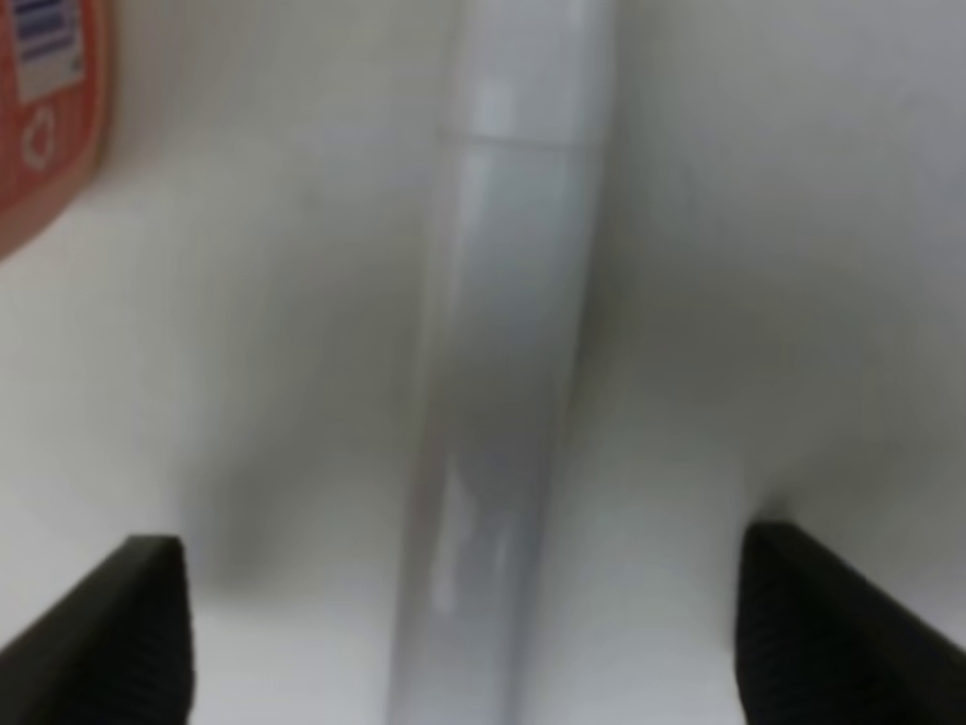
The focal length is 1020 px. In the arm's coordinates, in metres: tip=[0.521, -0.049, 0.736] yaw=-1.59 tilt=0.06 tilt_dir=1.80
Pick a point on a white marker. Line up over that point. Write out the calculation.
White marker: pixel (516, 335)
Going straight down, the gripper lands at: (472, 538)
Offset right in the picture ≈ 0.004 m
Offset up in the picture ≈ 0.027 m
Picture right, in the arm's axes = (cos(yaw), sin(yaw)) = (cos(-1.59), sin(-1.59)) = (-0.019, -1.000)
Picture up, in the arm's axes = (-sin(yaw), cos(yaw)) = (1.000, -0.019)
Move = offset right × picture right + offset up × picture up = 0.004 × (-0.019, -1.000) + 0.027 × (1.000, -0.019) = (0.027, -0.005) m
New position = tip + move = (0.521, -0.049) + (0.027, -0.005) = (0.548, -0.054) m
Distance to move = √(0.027² + (-0.005)²) = 0.027 m
Lined up before the move (within 0.02 m)? 0.027 ≥ 0.02, so no
